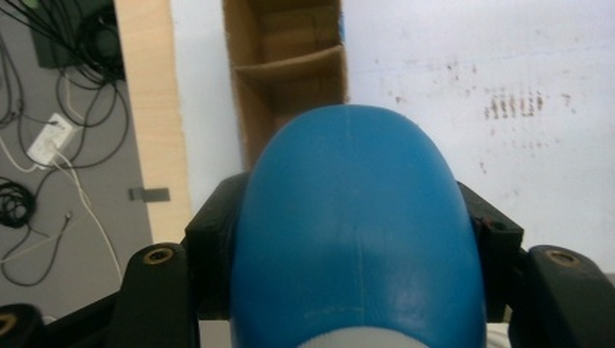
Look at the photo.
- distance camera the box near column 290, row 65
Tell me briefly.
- Along the camera's viewing axis, the box near column 290, row 65 is 11.0in out.
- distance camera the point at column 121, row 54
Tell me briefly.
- Along the camera's viewing axis, the point at column 121, row 54 is 42.1in out.
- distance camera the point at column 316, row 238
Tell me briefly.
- Along the camera's viewing axis, the point at column 316, row 238 is 2.6in out.
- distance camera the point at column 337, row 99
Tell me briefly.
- Along the camera's viewing axis, the point at column 337, row 99 is 16.4in out.
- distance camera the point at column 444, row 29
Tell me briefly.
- Along the camera's viewing axis, the point at column 444, row 29 is 15.7in out.
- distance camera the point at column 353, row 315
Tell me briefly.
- Along the camera's viewing axis, the point at column 353, row 315 is 2.3in out.
